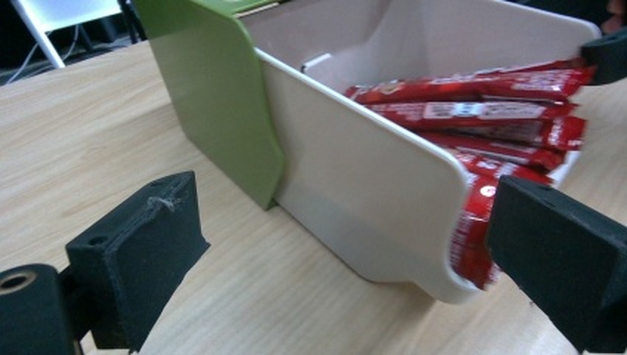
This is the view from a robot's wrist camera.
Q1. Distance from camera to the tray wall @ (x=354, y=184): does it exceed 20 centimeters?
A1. Nope

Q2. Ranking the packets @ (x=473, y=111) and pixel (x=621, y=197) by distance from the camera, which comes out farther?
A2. pixel (x=621, y=197)

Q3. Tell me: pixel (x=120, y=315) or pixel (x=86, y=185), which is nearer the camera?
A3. pixel (x=120, y=315)

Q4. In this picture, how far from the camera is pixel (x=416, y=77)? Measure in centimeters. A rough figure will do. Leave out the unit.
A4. 24

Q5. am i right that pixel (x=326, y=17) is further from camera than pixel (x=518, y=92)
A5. Yep

